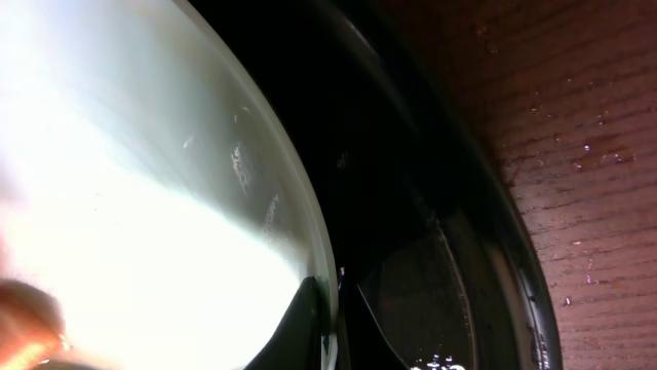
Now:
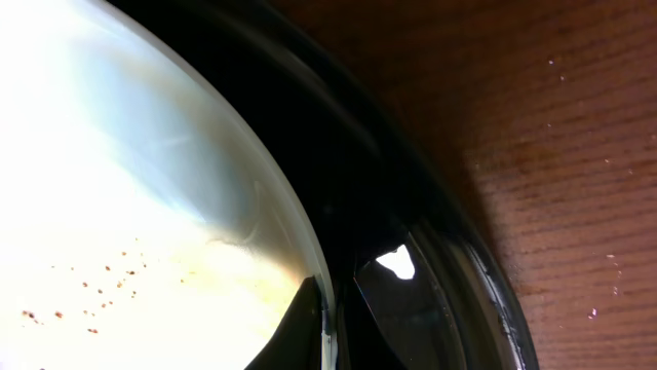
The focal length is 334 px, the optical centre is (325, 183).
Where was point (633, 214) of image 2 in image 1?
[598, 196]
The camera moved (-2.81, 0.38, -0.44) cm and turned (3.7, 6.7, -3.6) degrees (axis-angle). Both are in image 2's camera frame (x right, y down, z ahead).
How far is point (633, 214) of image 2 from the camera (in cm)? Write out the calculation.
Match in image 1: (598, 196)
Lens distortion: small
Corrected for the turn = (598, 196) rotated by (-3.7, -6.7, 3.6) degrees = (538, 230)
Disparity in x = 538 - 633 = -95 px
Pixels from centre = 538 - 325 = 213 px
Depth = (focal length * move right - pixels from centre * move ahead) / disparity = (334 * (-2.81) - 213 * (-0.44)) / (-95) = (-938.54 - (-93.72)) / (-95) = -844.82 / (-95) = 8.9 cm
